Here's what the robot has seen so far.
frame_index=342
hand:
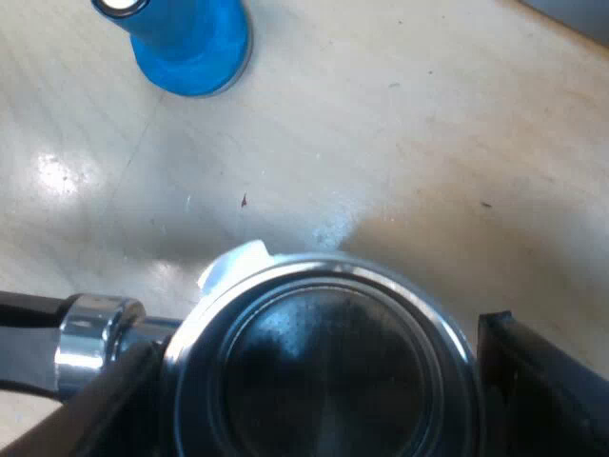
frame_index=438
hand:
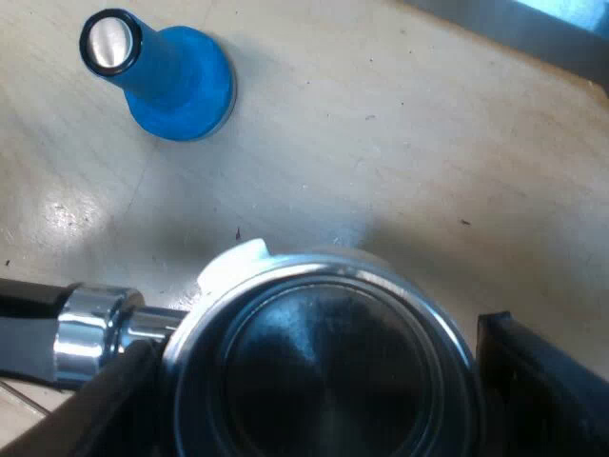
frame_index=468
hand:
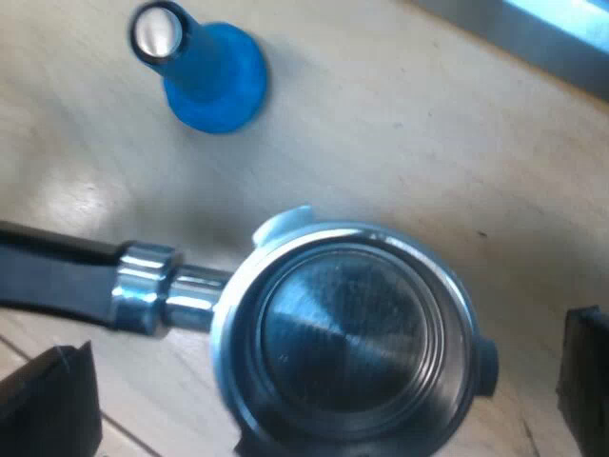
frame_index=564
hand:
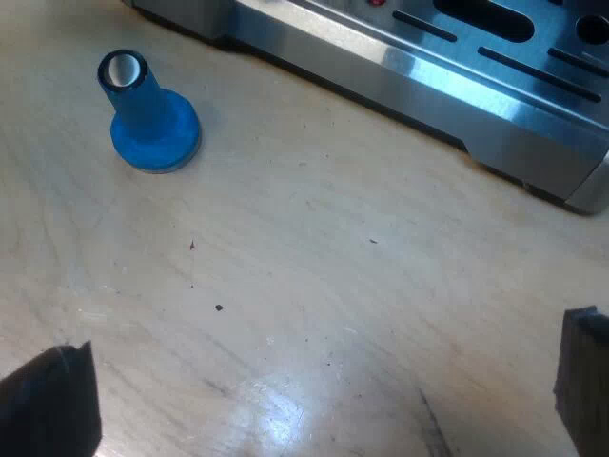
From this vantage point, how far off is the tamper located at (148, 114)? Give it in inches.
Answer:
12.0
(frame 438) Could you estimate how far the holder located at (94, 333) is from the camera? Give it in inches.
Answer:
5.2
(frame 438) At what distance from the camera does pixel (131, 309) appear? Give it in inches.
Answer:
5.5
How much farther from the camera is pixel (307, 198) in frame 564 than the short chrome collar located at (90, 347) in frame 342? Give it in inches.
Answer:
8.1
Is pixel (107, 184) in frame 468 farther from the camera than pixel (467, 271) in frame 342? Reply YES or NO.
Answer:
YES
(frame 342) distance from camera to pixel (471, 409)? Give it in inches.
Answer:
4.5
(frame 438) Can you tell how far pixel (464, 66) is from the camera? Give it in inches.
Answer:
10.0
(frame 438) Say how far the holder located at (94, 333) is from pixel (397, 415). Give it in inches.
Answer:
2.7
